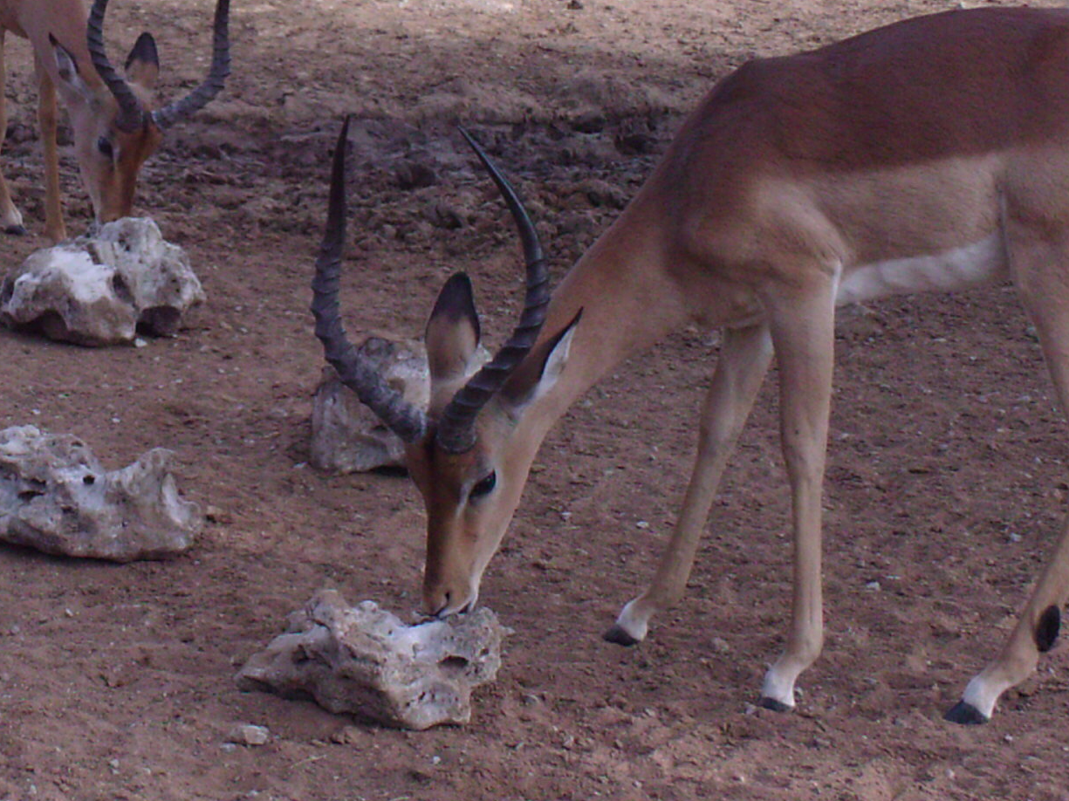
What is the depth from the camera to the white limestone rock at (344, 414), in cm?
524.2
